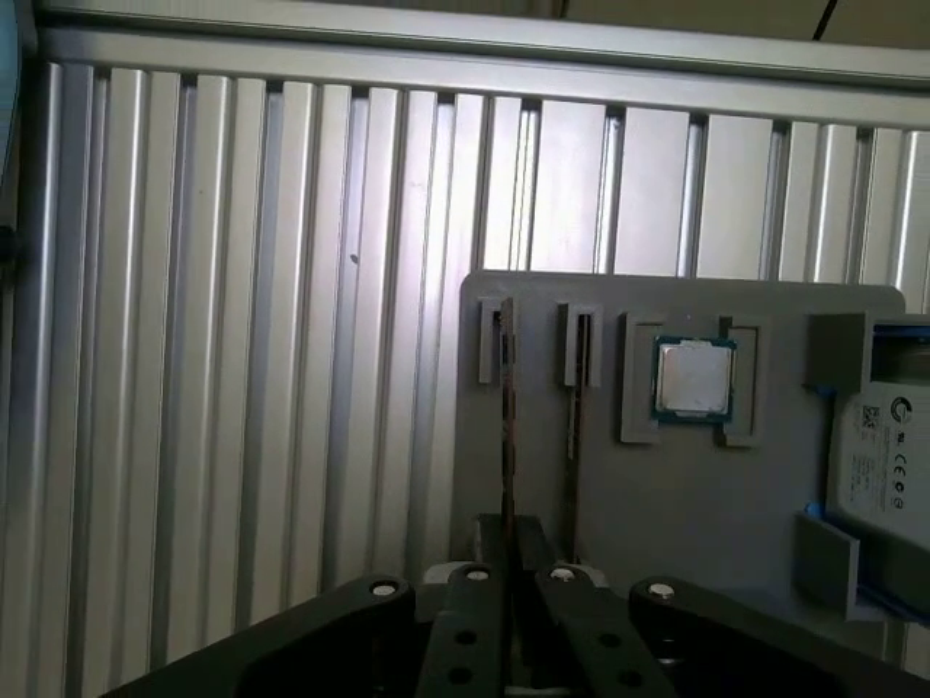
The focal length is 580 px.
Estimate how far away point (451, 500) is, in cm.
27.0
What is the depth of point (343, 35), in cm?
26.3
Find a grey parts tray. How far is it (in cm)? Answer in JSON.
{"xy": [695, 502], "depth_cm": 26.5}
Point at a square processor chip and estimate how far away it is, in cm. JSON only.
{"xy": [692, 381], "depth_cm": 25.1}
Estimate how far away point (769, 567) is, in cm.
26.6
